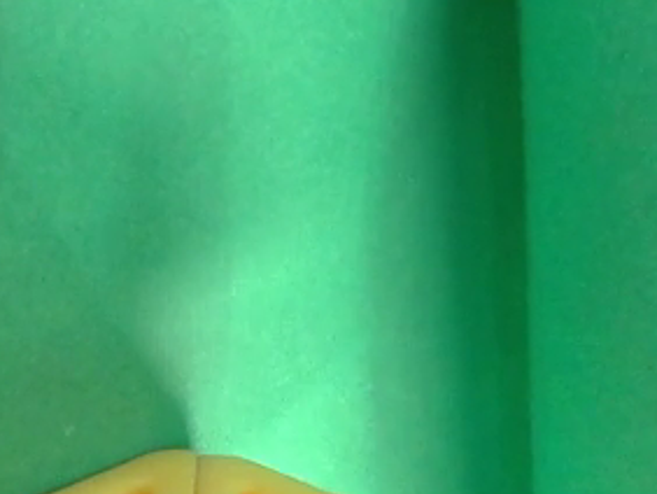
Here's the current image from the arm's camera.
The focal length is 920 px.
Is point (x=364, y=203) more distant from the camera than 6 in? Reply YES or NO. NO
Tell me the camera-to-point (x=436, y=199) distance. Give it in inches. 4 in
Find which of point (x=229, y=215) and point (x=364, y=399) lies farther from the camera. point (x=364, y=399)
